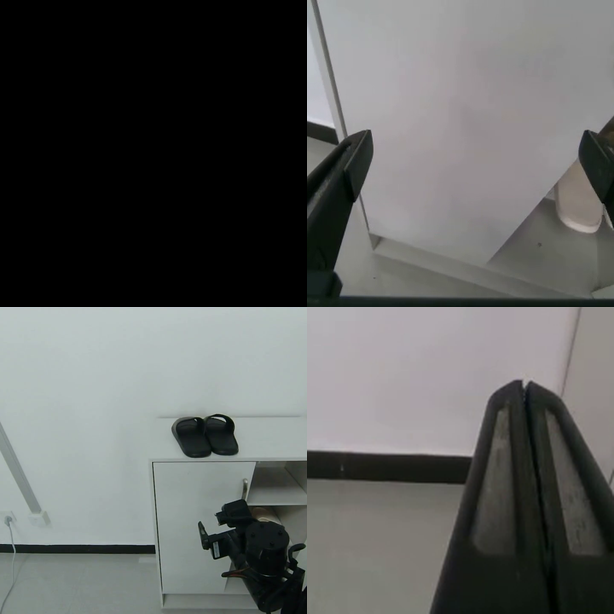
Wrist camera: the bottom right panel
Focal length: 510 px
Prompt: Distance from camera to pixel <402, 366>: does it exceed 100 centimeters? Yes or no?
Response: no

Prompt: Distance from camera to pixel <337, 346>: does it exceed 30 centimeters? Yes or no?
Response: yes

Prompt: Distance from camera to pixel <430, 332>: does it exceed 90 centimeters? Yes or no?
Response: no

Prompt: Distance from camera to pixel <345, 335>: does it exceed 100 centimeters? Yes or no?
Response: no

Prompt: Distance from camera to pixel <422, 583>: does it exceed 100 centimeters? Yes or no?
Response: no

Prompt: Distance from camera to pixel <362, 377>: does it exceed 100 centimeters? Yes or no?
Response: no

